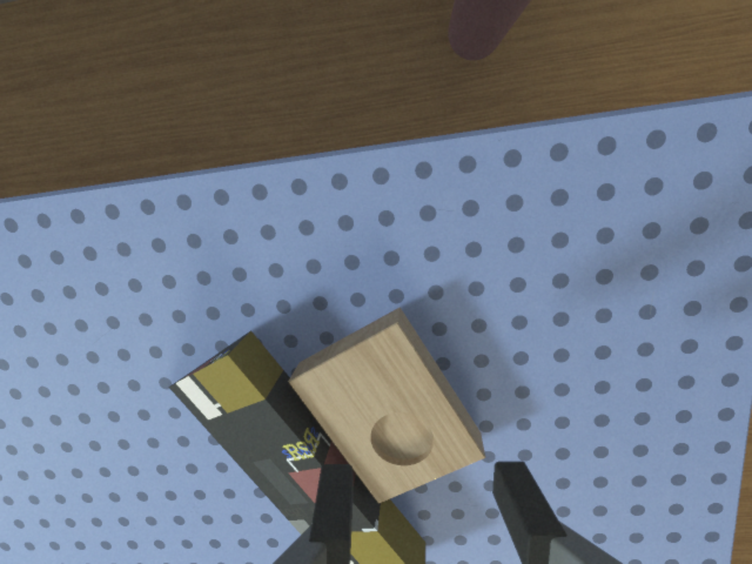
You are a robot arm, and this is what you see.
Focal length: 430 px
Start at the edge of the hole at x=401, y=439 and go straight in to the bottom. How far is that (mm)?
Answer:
5
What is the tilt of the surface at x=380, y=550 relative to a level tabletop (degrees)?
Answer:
24
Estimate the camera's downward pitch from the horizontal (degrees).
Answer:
72
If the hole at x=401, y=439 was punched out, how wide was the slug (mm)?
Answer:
30
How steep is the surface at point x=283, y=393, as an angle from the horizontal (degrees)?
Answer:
90
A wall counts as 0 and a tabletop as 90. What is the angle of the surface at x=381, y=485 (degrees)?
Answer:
90
